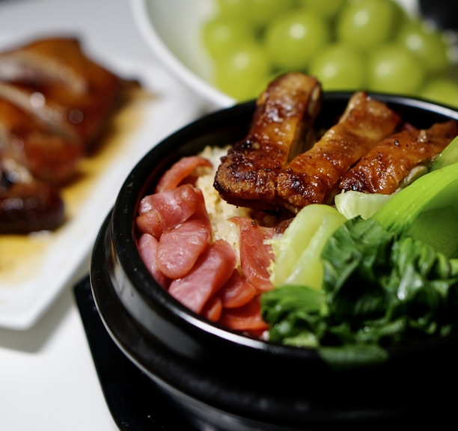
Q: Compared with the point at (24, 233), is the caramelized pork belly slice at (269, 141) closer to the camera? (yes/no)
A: Yes.
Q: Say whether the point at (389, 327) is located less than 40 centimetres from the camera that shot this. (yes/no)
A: Yes.
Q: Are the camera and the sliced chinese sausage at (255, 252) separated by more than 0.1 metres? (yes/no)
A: Yes.
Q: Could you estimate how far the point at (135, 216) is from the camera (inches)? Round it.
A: About 11 inches.
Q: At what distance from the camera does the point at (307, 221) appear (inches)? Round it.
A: About 10 inches.
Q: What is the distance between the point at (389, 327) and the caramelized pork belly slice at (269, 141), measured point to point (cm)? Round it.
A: About 9 centimetres.
